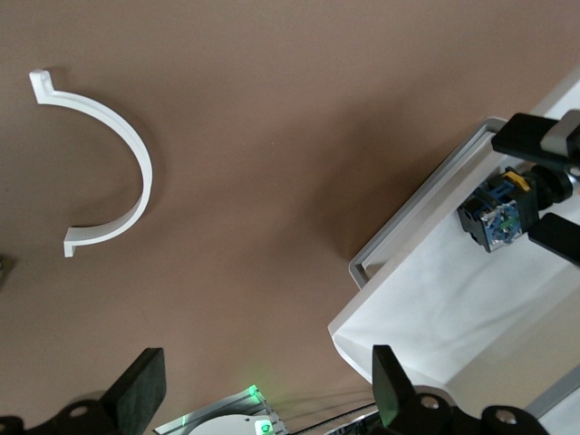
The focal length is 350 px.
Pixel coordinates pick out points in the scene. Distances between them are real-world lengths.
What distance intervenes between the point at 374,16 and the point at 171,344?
50.6 centimetres

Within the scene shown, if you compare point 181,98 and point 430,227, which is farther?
point 181,98

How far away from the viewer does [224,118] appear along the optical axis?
37.8 centimetres

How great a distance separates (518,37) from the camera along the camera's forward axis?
41.7 cm

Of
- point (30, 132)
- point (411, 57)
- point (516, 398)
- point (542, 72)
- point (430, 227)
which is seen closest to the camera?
point (430, 227)

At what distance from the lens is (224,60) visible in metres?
0.350

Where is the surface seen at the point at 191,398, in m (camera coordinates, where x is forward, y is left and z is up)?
(0.598, 0.173, -0.303)

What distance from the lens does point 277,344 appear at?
583 millimetres

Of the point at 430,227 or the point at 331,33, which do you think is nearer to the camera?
the point at 430,227

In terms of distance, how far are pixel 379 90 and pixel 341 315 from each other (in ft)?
0.850

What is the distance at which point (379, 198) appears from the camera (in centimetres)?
48.5

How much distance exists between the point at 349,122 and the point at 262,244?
192 millimetres

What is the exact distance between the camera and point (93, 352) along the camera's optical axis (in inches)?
19.45

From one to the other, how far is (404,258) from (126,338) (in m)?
0.409

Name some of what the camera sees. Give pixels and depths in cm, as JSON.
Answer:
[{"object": "button", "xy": [494, 213], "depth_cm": 26.0}]

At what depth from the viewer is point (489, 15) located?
0.395m

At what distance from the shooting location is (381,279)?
309 millimetres

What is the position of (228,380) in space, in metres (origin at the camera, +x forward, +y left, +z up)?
(0.598, 0.109, -0.271)
